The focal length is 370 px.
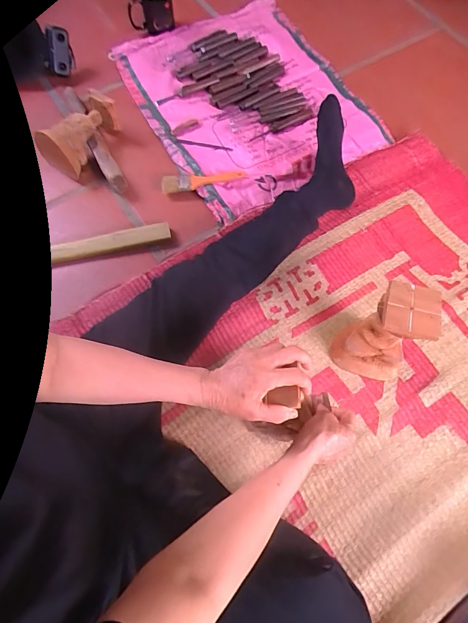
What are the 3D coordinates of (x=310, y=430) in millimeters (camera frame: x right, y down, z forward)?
(105, 163, 500)

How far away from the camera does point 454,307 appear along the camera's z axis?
701 millimetres

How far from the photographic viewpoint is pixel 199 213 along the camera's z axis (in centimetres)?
75.4

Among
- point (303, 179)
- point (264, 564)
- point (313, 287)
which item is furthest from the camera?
point (303, 179)

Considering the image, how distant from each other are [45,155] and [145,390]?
1.914 feet

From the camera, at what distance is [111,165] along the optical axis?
29.05 inches

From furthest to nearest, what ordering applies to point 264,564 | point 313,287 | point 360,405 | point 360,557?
point 313,287 > point 360,405 > point 360,557 > point 264,564

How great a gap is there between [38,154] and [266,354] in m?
0.65

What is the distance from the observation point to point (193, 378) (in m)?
0.46

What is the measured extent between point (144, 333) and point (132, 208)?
32.3 cm

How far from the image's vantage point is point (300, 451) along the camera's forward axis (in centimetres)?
47.1

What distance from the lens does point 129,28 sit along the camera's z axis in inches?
35.03

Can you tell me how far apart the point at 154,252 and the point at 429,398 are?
575 millimetres

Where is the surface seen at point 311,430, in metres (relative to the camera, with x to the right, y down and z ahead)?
(0.105, 0.162, 0.499)

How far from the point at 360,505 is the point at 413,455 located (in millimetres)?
124

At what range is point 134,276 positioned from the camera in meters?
0.70

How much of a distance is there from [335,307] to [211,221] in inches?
11.94

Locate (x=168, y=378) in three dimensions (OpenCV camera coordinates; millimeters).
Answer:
(-81, 83, 451)

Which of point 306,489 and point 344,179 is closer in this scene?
point 306,489

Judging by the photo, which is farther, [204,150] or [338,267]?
[204,150]

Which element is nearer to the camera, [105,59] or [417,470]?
[417,470]

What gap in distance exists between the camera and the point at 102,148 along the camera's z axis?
0.75 m

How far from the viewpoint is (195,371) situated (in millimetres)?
477
